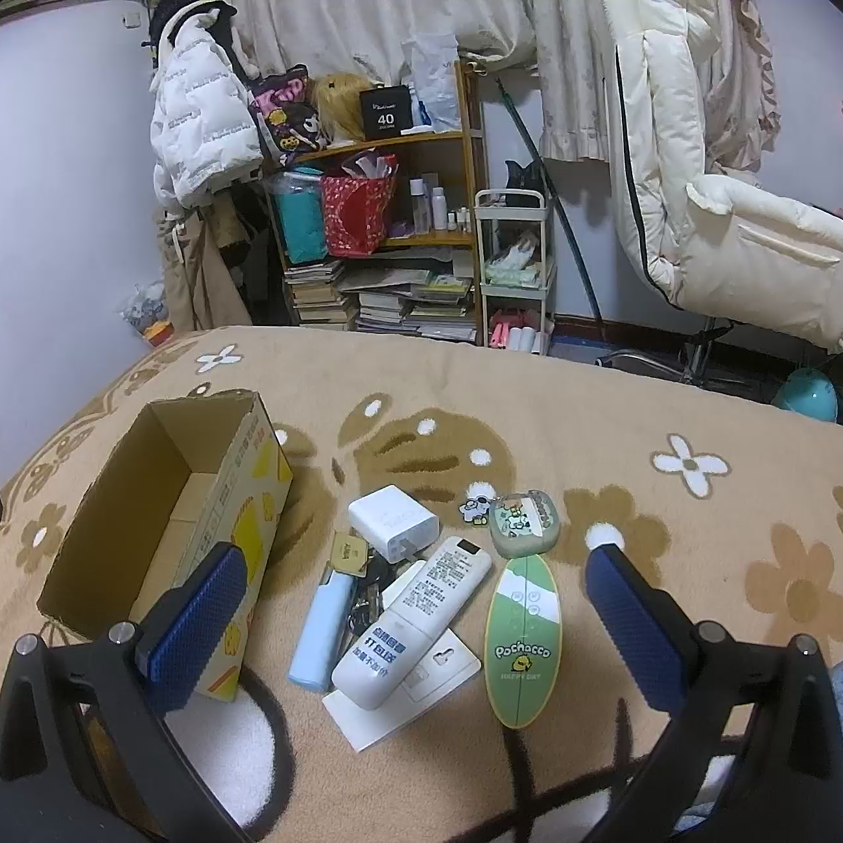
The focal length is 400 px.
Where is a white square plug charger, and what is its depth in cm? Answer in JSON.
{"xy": [394, 519], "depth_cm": 31.4}
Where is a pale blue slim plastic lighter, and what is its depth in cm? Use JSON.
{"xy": [321, 629], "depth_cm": 25.6}
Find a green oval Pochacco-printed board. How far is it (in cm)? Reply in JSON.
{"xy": [522, 638], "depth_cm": 24.6}
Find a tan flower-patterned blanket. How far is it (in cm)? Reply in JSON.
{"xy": [709, 583], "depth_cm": 24.8}
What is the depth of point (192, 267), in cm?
114.9
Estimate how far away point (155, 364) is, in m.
0.69
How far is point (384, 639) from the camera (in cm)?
23.5
